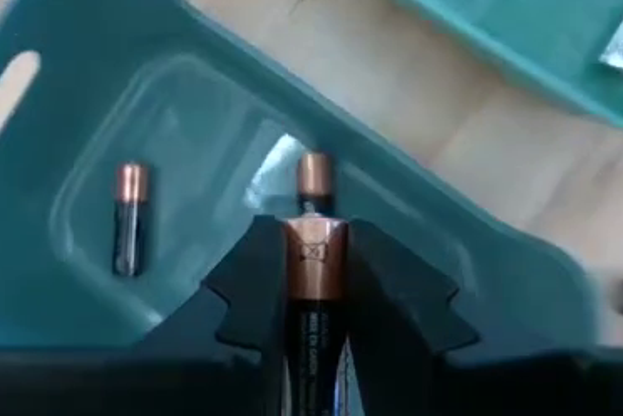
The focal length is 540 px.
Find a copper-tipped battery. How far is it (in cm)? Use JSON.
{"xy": [133, 175], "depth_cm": 23.1}
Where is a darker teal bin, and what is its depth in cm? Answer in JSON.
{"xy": [154, 91], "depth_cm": 23.8}
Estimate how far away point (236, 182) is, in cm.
23.1
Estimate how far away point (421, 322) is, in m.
0.07
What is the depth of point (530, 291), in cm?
17.1
